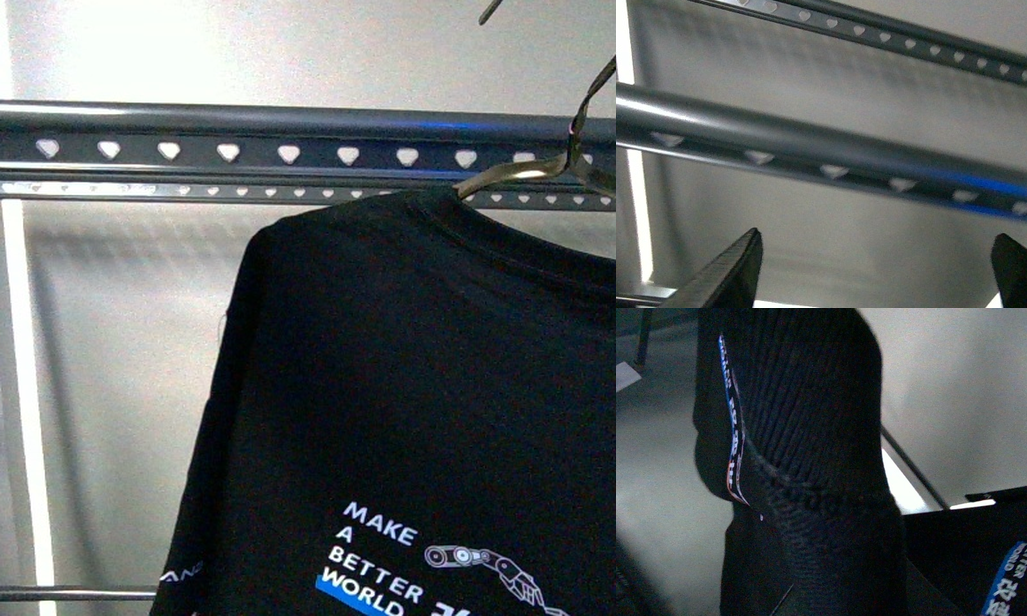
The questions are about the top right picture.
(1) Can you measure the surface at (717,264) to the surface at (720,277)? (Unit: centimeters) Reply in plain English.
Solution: That's roughly 0.5 cm.
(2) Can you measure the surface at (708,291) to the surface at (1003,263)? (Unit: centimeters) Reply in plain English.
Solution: That's roughly 7.4 cm.
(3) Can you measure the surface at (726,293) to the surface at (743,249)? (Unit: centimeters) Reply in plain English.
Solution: That's roughly 1.3 cm.
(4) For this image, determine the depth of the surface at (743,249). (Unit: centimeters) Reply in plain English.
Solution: I'd estimate 8.5 cm.
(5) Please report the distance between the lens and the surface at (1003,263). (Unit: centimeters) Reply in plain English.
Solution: That's 8.9 cm.
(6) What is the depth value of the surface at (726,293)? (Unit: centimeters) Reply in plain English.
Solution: The depth is 7.3 cm.
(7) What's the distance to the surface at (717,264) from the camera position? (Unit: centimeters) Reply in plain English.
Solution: It's 7.9 cm away.
